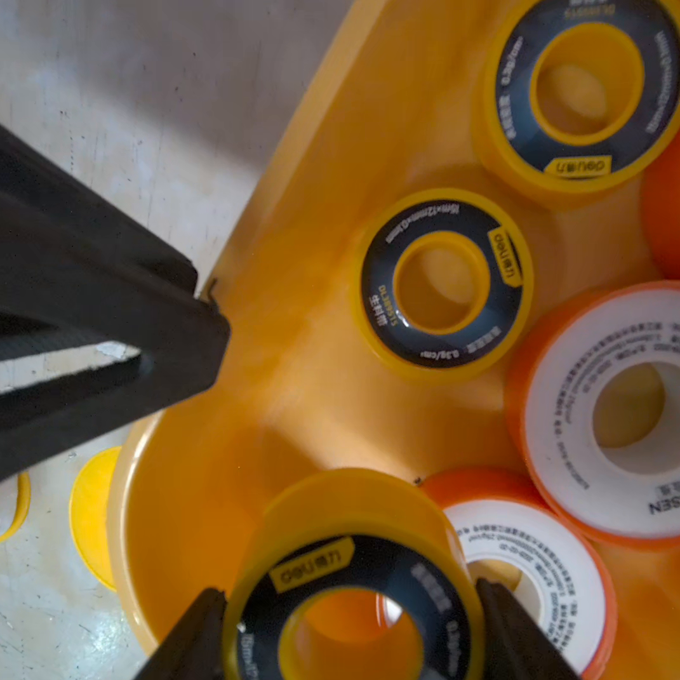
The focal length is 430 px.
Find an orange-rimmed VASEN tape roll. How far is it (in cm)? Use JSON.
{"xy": [663, 487], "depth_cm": 12.5}
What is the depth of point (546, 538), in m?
0.131
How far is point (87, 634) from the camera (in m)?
0.200
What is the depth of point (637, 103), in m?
0.118
